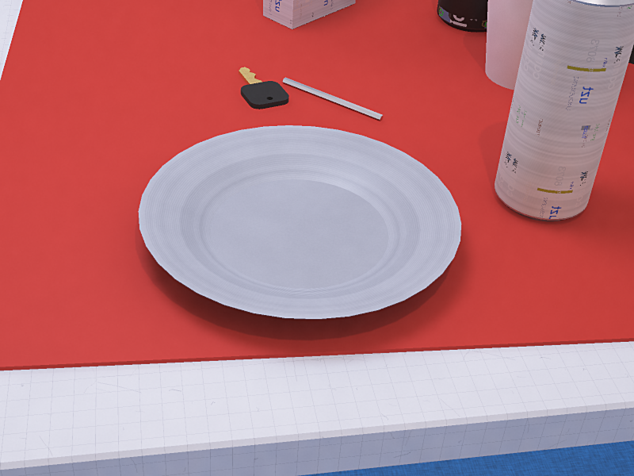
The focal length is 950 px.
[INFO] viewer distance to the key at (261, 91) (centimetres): 61.6
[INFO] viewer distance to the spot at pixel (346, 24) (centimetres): 71.1
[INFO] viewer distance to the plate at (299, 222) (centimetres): 50.6
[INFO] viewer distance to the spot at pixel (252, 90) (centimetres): 61.6
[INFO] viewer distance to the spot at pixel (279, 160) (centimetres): 54.2
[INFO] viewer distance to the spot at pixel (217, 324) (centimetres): 44.7
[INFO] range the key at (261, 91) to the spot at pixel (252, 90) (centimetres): 0.6
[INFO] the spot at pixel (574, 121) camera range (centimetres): 48.3
